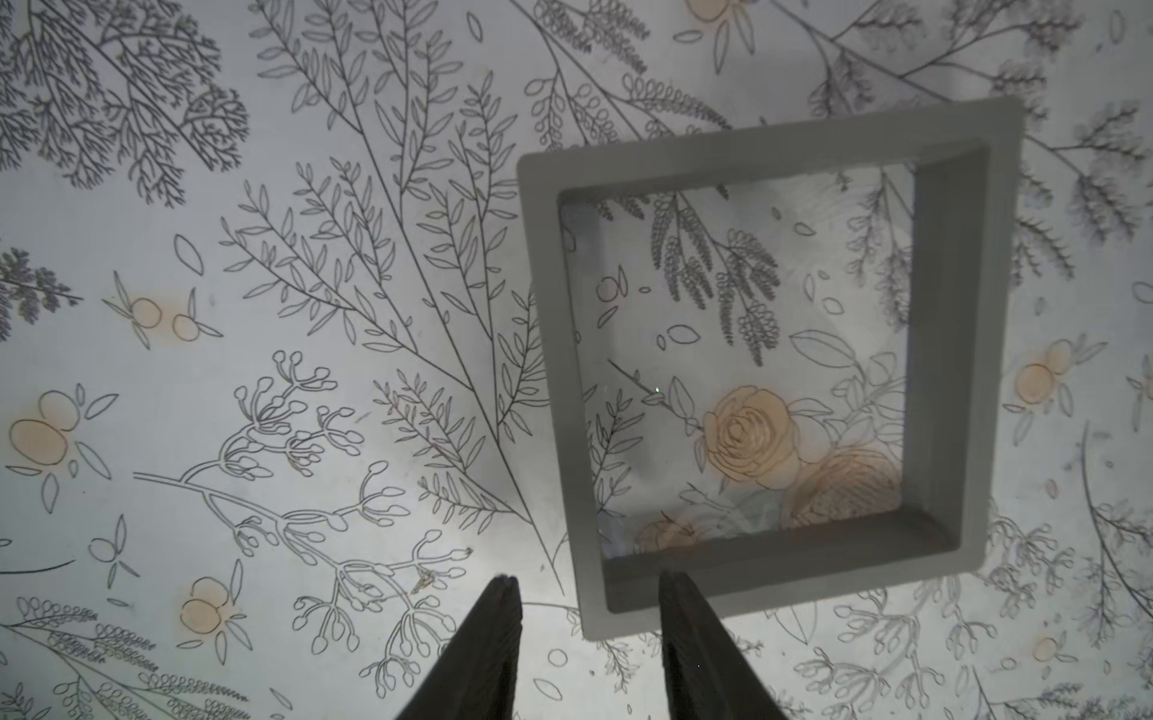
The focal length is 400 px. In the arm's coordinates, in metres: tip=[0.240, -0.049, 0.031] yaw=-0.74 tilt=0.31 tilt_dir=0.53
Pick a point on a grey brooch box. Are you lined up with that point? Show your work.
Grey brooch box: pixel (762, 571)
Spot straight below the gripper: (579, 560)
Gap right in the image ~ 0.051 m
Gap up in the image ~ -0.009 m
Image right, in the arm's axes = (cos(yaw), sin(yaw)) = (cos(-0.74), sin(-0.74)) = (0.738, -0.674)
Image up, in the arm's axes = (-sin(yaw), cos(yaw)) = (0.674, 0.738)
Move = gap right * image right + gap up * image up = 0.051 * (0.738, -0.674) + (-0.009) * (0.674, 0.738) = (0.032, -0.041) m
Target = tip + move = (0.240, -0.049) + (0.032, -0.041) = (0.272, -0.090) m
Length of the move = sqrt(0.032**2 + (-0.041)**2) = 0.052 m
Lined up (within 0.02 m)? 0.052 >= 0.02, so no
